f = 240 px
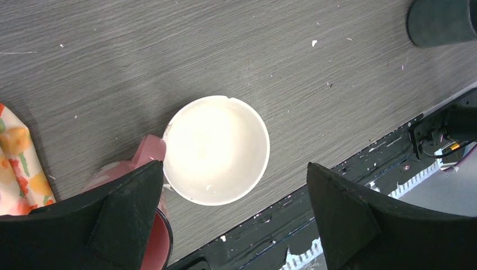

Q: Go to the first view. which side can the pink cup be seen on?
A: left
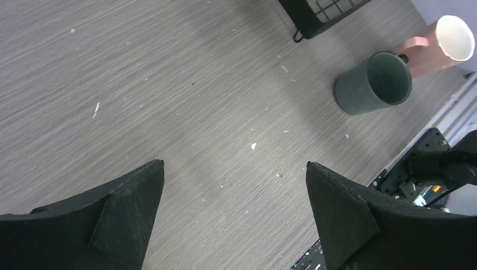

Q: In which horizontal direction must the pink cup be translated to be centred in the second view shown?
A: left
